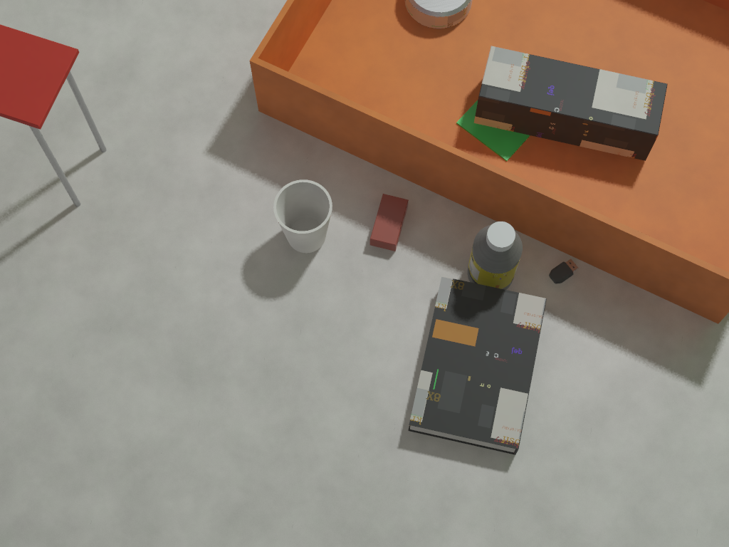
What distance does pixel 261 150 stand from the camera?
143.7 centimetres

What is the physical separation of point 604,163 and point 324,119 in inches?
13.39

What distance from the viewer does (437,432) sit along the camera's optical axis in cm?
130.2

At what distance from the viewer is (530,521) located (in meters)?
1.282

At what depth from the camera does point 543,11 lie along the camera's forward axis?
4.923ft

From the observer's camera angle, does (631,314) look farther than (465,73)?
No

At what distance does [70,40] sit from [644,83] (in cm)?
70.6

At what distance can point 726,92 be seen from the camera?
145.9 centimetres

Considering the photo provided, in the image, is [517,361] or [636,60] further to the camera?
[636,60]

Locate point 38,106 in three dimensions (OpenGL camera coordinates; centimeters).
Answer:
(-33.0, 16.9, -120.1)

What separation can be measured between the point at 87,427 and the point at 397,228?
1.364 ft

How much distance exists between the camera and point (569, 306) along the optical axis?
4.484 ft

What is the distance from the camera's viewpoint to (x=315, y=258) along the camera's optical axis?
54.66 inches

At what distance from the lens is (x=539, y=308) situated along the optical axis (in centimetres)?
133.5

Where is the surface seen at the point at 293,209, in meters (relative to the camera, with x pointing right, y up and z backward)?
(-0.082, 0.074, -1.374)

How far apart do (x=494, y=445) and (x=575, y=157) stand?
0.370 metres

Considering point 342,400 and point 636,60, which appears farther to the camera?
point 636,60
